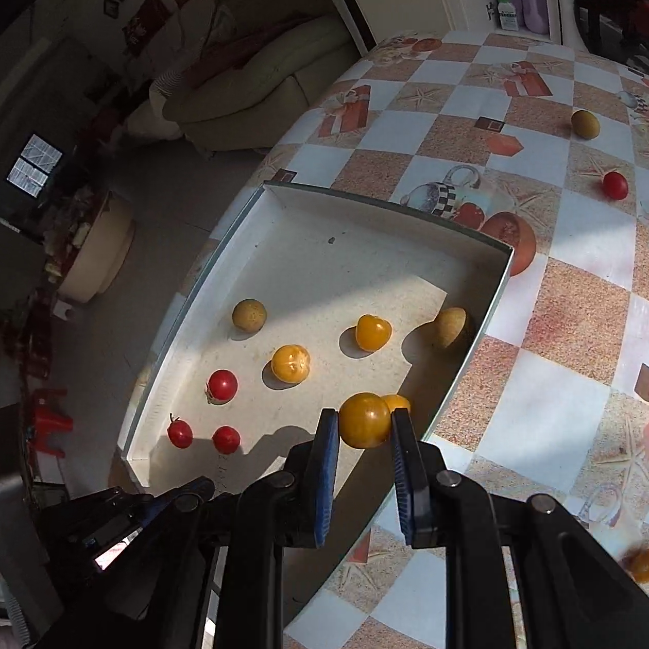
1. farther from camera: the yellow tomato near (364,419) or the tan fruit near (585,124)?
the tan fruit
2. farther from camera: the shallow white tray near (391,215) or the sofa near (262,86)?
the sofa
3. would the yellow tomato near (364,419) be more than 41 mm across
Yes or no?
no
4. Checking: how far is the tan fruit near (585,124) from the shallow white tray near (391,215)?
19.7 cm
